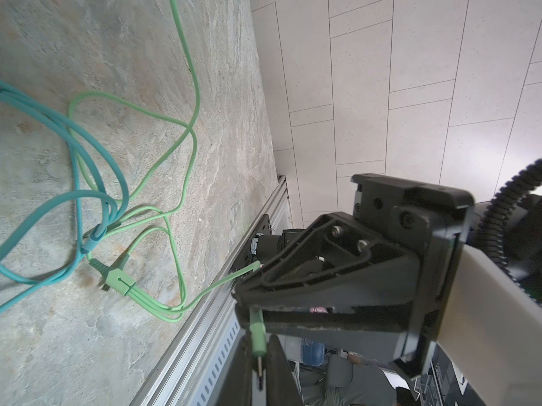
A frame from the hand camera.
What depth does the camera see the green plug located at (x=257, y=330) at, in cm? 8.7 centimeters
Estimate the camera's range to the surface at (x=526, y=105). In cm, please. 55.7 centimeters
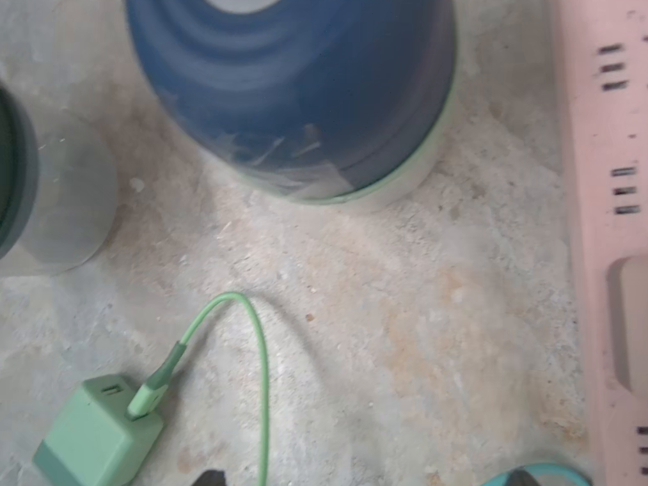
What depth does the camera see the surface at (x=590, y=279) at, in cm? 14.7 centimeters
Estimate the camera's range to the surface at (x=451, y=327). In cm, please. 18.9 centimeters
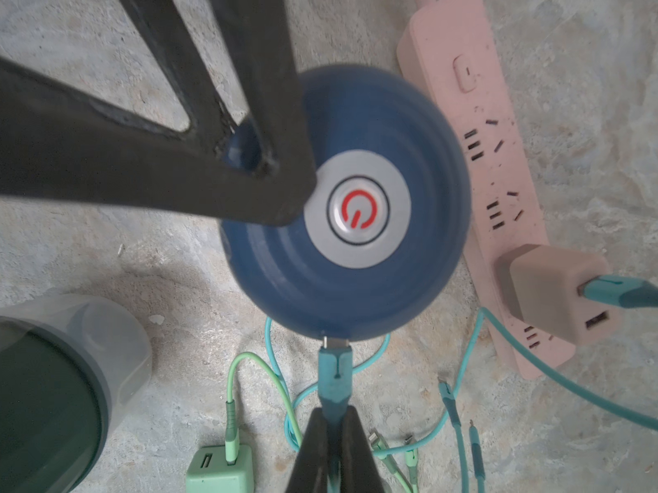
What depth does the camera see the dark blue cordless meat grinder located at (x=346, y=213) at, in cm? 7.2 centimeters
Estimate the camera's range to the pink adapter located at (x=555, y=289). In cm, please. 13.5 centimeters
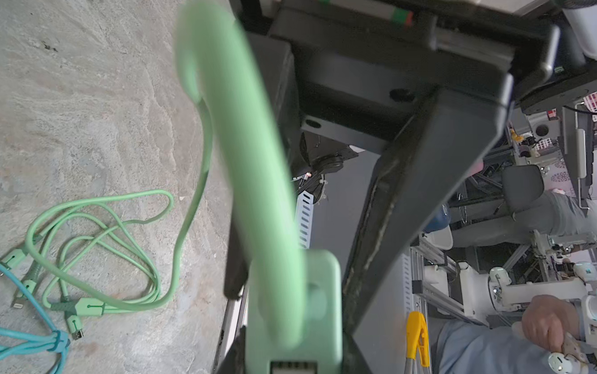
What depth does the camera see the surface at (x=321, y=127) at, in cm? 12.9 centimeters
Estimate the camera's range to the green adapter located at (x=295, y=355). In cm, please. 7.8 centimeters
